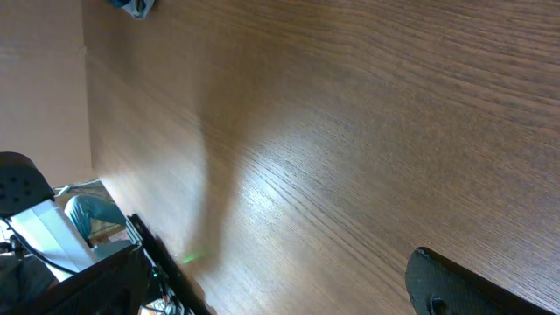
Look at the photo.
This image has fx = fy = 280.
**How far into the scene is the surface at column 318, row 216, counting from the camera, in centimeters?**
Around 30.4 cm.

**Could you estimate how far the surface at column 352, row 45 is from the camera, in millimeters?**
Roughly 248 mm.

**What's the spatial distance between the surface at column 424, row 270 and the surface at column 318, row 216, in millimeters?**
Straight line: 221 mm.

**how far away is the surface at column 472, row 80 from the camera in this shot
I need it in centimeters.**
I'd estimate 19.2 cm.

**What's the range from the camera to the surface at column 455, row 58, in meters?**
Roughly 0.197 m from the viewpoint.

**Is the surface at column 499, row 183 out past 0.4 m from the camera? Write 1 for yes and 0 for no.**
0

